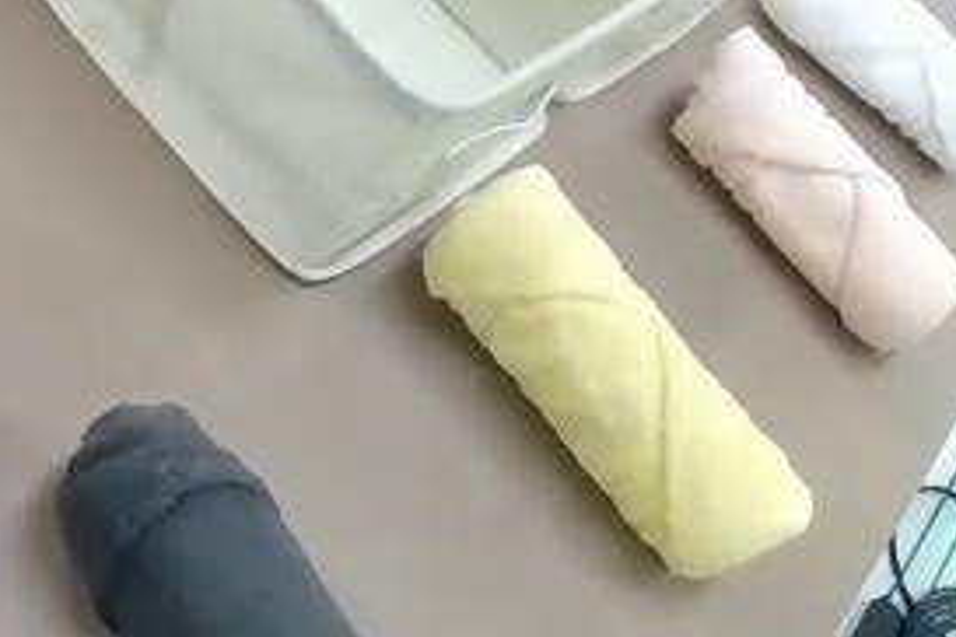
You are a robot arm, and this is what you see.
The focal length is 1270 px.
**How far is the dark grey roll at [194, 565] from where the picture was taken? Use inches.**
17.5 in

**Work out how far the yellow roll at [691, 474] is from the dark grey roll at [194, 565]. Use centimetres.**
24.7 cm

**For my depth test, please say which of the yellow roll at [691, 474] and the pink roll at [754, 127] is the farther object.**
the pink roll

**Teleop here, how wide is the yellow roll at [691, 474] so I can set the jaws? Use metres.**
0.074 m

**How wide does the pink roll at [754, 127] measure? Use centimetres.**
7.6 cm

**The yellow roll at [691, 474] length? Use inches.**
8.5 in

